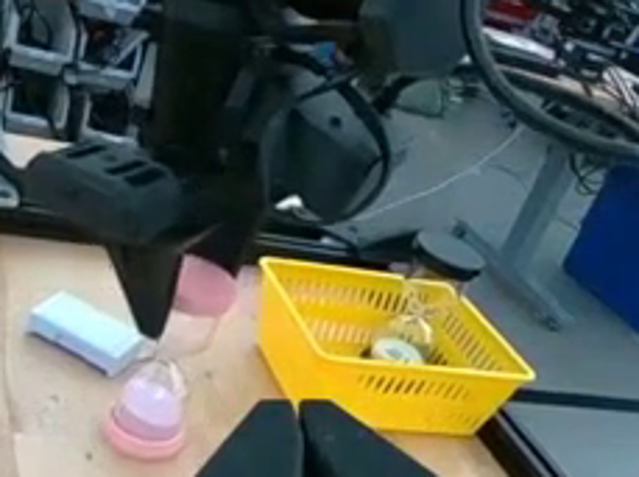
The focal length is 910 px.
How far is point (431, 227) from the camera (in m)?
3.189
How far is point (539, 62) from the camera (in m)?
2.557
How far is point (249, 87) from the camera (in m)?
0.363
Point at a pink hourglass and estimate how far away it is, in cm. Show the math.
Location: (140, 428)
Endpoints: (131, 456), (223, 272)
Span in the image = √((223 - 131)² + (456 - 272)²) = 206 px
True span ≈ 10.9 cm
Depth = focal length × true span / span in the image = 910 × 10.9 / 206 = 48.2 cm
